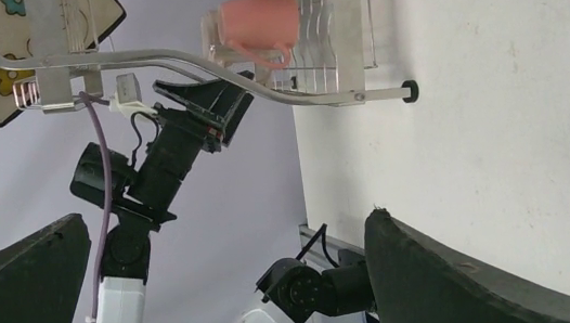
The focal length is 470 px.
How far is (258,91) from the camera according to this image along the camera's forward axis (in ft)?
1.470

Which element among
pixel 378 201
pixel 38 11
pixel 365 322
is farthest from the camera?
pixel 365 322

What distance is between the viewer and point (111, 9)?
549 mm

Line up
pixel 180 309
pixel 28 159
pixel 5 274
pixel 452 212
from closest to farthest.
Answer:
pixel 5 274
pixel 452 212
pixel 28 159
pixel 180 309

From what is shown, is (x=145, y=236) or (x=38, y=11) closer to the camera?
(x=38, y=11)

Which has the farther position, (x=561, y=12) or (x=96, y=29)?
(x=96, y=29)

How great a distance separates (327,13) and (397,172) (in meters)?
0.267

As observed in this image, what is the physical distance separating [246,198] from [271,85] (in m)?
0.241

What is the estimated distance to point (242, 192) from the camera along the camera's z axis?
3.024 ft

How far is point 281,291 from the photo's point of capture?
583mm

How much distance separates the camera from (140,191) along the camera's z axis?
537mm

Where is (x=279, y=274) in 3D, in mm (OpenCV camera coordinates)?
(-9, 145, 600)

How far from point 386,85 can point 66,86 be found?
1.131 feet

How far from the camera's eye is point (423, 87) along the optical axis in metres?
0.482

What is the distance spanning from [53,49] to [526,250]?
1.404ft

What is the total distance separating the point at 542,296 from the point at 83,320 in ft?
2.901

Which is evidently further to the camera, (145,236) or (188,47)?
(188,47)

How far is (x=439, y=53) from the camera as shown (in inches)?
17.73

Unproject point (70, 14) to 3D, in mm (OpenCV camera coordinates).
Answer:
(-247, -170, 514)

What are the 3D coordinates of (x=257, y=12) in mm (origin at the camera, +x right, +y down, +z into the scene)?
(-40, -204, 640)

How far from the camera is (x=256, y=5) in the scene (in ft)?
2.112

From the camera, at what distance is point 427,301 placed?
105 mm

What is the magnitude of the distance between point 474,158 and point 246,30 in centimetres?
35.3
